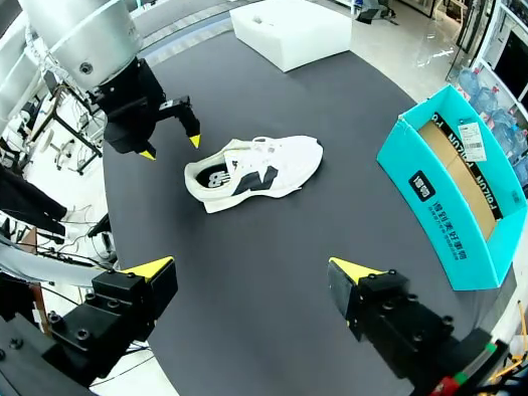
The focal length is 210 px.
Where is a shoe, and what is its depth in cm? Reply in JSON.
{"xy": [251, 171], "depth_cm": 38.6}
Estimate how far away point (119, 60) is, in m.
0.16
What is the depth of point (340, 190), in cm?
42.7
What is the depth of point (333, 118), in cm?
50.5
